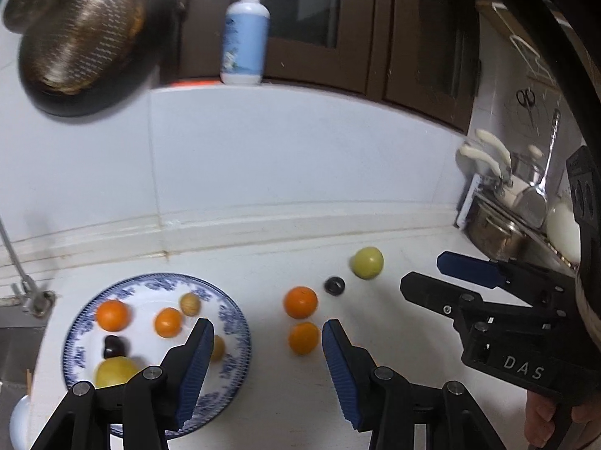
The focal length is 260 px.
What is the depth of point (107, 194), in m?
0.306
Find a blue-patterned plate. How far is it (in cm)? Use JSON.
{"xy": [235, 329], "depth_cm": 26.5}
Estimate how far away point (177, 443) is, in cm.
16.6
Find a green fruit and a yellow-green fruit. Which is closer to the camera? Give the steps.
Green fruit: at (366, 261), depth ~ 34.6 cm
Yellow-green fruit: at (115, 371), depth ~ 17.2 cm
Compare the depths: 17.2 < 34.6
Closer to the camera: yellow-green fruit
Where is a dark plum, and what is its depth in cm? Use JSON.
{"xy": [114, 346], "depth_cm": 21.3}
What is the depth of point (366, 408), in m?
0.061
